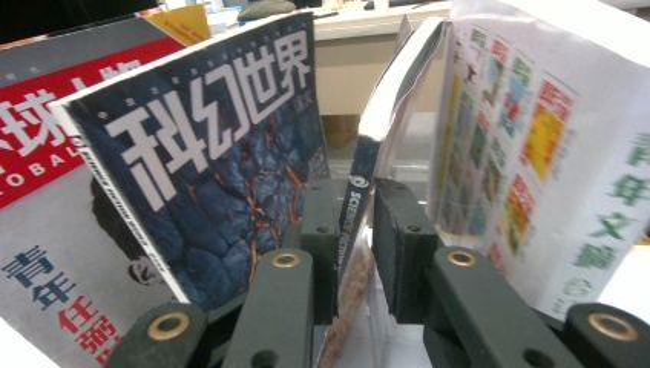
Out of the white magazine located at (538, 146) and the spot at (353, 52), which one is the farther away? The spot at (353, 52)
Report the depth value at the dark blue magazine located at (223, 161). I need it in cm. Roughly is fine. 18 cm
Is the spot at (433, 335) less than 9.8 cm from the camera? Yes
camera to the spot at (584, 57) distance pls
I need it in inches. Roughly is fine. 3 in
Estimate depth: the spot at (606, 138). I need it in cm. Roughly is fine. 8 cm
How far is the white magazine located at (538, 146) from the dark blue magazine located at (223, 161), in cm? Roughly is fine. 15 cm
